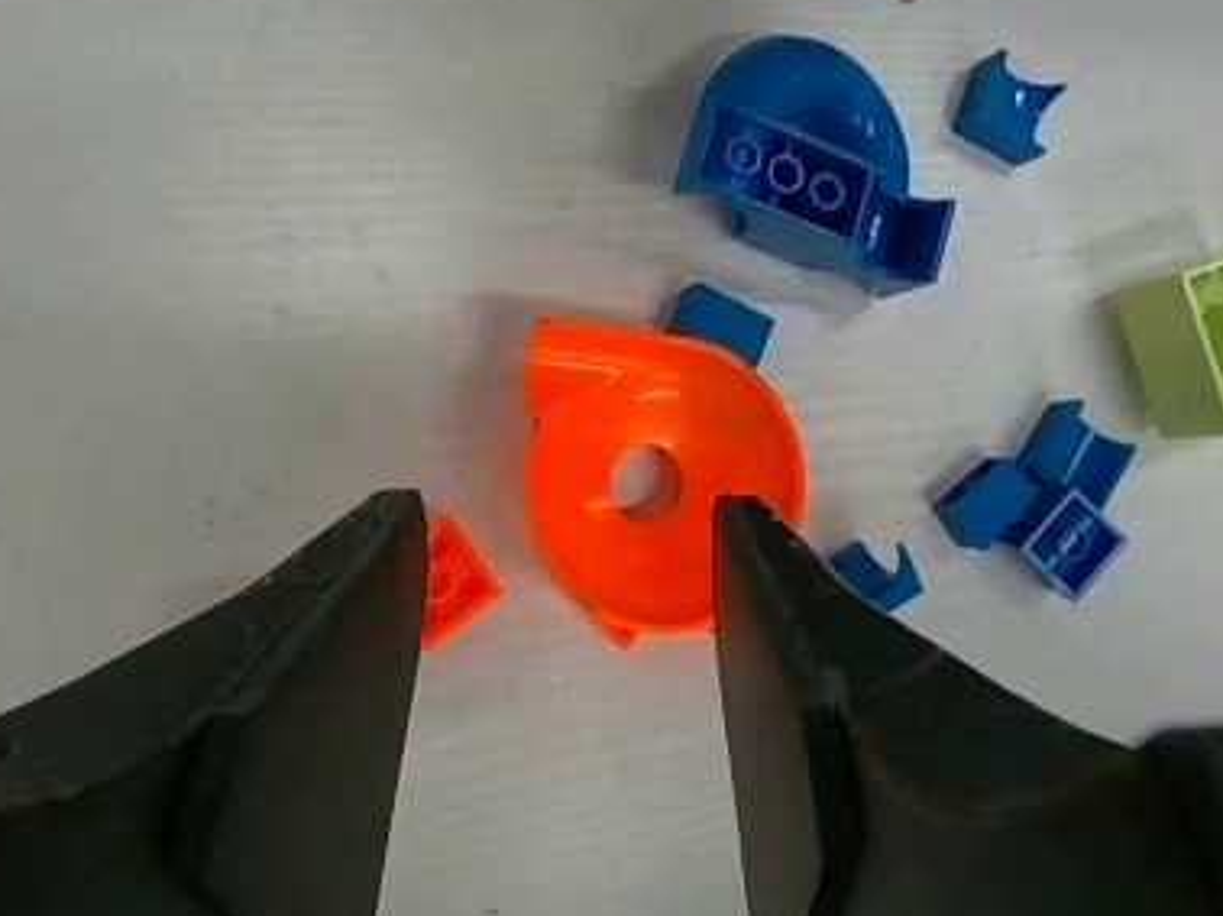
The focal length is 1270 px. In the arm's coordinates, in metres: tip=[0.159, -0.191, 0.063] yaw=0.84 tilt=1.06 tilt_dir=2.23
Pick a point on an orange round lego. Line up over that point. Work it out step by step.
Orange round lego: pixel (616, 396)
Where the gripper would land: (481, 533)
Offset right in the image ≈ 0.019 m
Offset up in the image ≈ 0.021 m
Image right, in the arm's axes = (cos(yaw), sin(yaw)) = (cos(0.84), sin(0.84)) = (0.667, 0.745)
Image up, in the arm's axes = (-sin(yaw), cos(yaw)) = (-0.745, 0.667)
Move = offset right · image right + offset up · image up = 0.019 · (0.667, 0.745) + 0.021 · (-0.745, 0.667) = (-0.003, 0.028) m
Target = tip + move = (0.159, -0.191) + (-0.003, 0.028) = (0.156, -0.163) m
Length of the move = √((-0.003)² + 0.028²) = 0.028 m
Lined up before the move (within 0.02 m)? 0.028 ≥ 0.02, so no
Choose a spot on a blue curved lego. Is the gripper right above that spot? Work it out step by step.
Blue curved lego: pixel (797, 140)
Where the gripper would land: (481, 533)
Offset right in the image ≈ 0.049 m
Offset up in the image ≈ 0.065 m
Image right, in the arm's axes = (cos(yaw), sin(yaw)) = (cos(0.84), sin(0.84)) = (0.667, 0.745)
Image up, in the arm's axes = (-sin(yaw), cos(yaw)) = (-0.745, 0.667)
Move = offset right · image right + offset up · image up = 0.049 · (0.667, 0.745) + 0.065 · (-0.745, 0.667) = (-0.016, 0.080) m
Target = tip + move = (0.159, -0.191) + (-0.016, 0.080) = (0.143, -0.111) m
Length of the move = √((-0.016)² + 0.080²) = 0.082 m
Lined up (within 0.02 m)? 0.082 ≥ 0.02, so no
